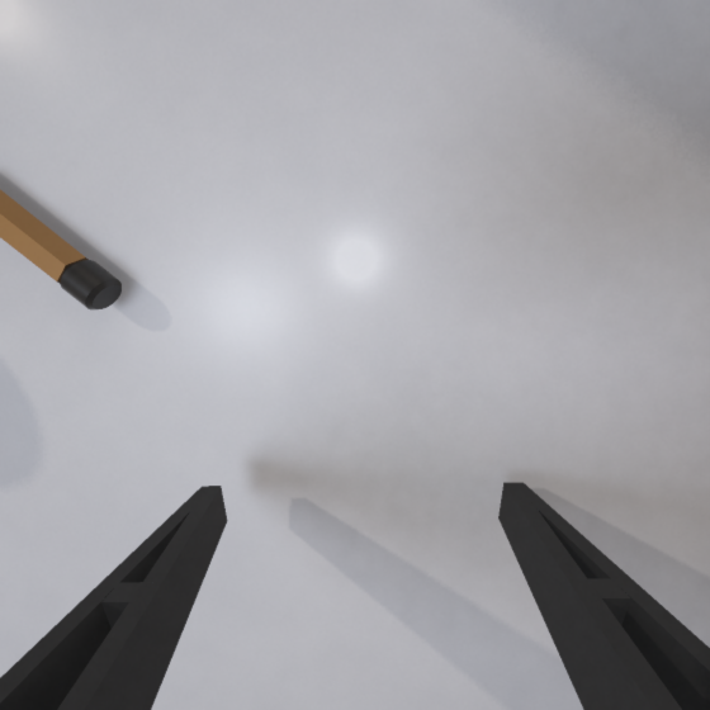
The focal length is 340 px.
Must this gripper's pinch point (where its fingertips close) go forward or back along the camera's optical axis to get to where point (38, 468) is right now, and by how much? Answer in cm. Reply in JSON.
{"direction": "forward", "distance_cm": 2.1}

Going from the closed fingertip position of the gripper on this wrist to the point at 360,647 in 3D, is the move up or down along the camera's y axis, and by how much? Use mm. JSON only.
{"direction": "down", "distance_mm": 57}

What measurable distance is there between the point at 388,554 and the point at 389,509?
16mm

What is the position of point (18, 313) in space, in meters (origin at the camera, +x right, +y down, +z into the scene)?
(-0.093, -0.011, 0.095)

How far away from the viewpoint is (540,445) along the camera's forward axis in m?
0.088

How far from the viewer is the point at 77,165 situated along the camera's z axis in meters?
0.084

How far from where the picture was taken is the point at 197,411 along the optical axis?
9.6cm

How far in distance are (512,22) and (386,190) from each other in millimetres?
38

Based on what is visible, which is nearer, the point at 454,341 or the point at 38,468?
the point at 454,341

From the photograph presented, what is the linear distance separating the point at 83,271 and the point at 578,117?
0.114 metres

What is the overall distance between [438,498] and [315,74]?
4.18 inches

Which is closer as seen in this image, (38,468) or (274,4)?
(274,4)

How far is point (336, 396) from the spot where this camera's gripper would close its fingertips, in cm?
2.7

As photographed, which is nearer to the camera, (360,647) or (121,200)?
(121,200)

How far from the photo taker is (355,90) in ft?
0.240

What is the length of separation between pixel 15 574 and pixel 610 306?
0.660 ft

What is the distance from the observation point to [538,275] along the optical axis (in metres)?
0.078

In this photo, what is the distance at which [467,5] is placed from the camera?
6.8cm

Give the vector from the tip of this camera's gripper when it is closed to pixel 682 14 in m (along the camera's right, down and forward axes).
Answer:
(0.059, -0.101, -0.023)

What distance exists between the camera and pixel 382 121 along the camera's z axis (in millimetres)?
74

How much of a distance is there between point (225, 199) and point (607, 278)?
0.089 m

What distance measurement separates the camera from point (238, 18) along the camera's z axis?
7.2cm

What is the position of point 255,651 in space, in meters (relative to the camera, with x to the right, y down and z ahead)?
(-0.034, 0.100, 0.116)

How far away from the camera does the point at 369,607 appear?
0.350ft

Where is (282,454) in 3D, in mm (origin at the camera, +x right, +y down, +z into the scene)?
(-20, 28, 97)
